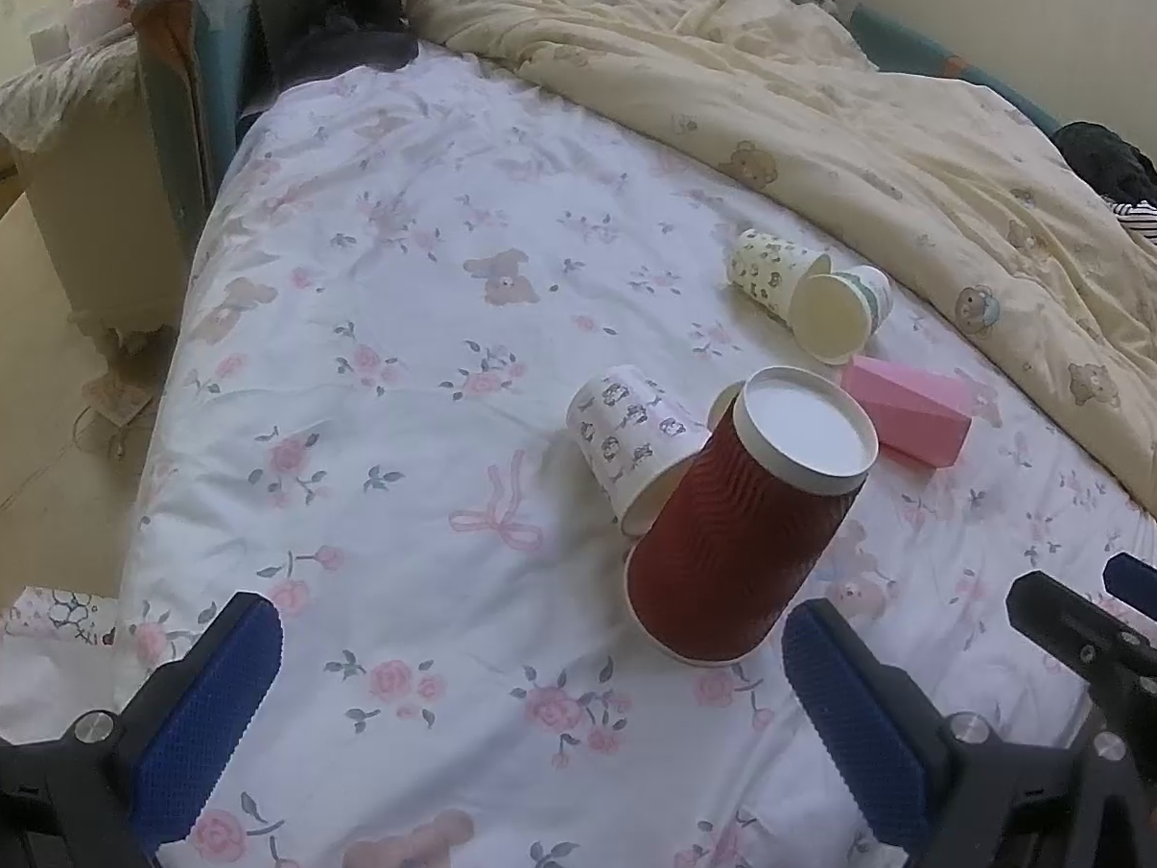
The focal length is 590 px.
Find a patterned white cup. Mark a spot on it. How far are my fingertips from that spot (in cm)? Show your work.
Where the fingertips would meet: at (529, 585), depth ≈ 13.1 cm
Patterned white cup: at (635, 436), depth ≈ 28.1 cm
Ahead = object depth - fingertip depth = 28.1 - 13.1 = 15.0 cm
Right of the fingertips ≈ 5.1 cm
Down from the fingertips ≈ -3.2 cm
Distance = √(ahead² + right² + down²) = √(15.0² + 5.1² + (-3.2)²) = 16.2 cm
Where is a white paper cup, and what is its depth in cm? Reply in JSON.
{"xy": [838, 311], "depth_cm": 39.9}
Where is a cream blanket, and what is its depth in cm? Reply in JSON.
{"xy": [929, 176], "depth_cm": 59.5}
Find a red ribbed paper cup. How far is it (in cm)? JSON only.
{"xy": [768, 488], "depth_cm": 19.6}
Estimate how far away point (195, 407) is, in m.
0.294
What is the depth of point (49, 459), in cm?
77.9
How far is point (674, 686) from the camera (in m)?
0.253
